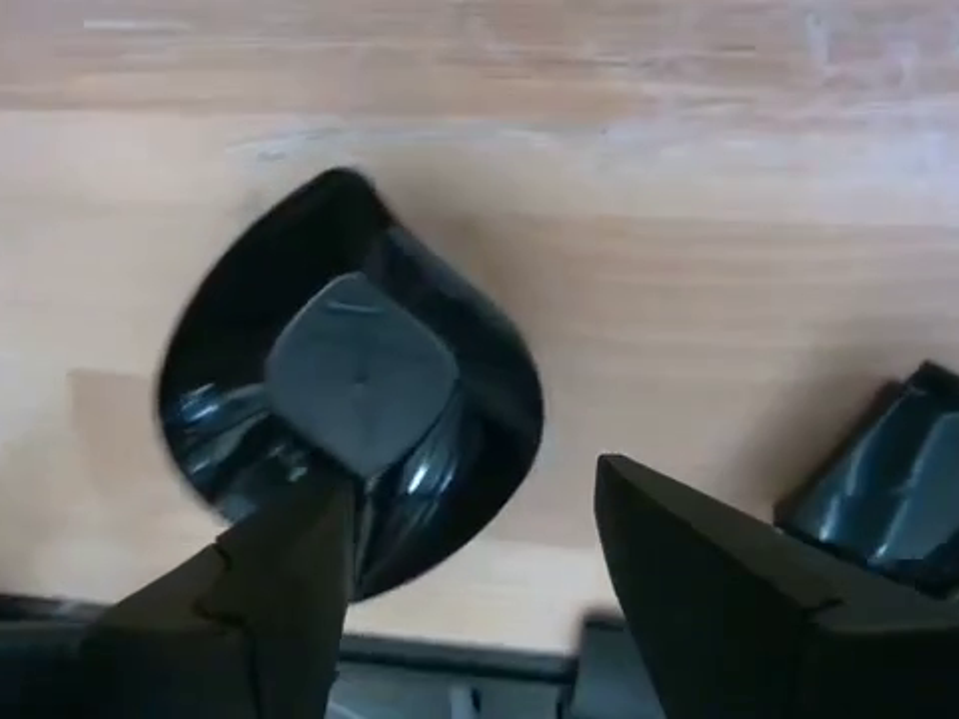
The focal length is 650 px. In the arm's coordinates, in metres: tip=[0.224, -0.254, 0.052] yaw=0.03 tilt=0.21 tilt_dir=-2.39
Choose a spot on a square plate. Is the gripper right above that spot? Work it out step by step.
Square plate: at (912, 490)
Where the gripper would land: (487, 328)
Error right in the picture ≈ 0.104 m
Error up in the picture ≈ -0.030 m
Picture right, in the arm's axes = (cos(yaw), sin(yaw)) = (cos(0.03), sin(0.03)) = (1.000, 0.030)
Picture up, in the arm's axes = (-sin(yaw), cos(yaw)) = (-0.030, 1.000)
Move = error right × picture right + error up × picture up = 0.104 × (1.000, 0.030) + (-0.030) × (-0.030, 1.000) = (0.105, -0.027) m
Target = tip + move = (0.224, -0.254) + (0.105, -0.027) = (0.329, -0.281) m
Distance to move = √(0.105² + (-0.027)²) = 0.108 m
Lined up (within 0.02 m)? 0.108 ≥ 0.02, so no
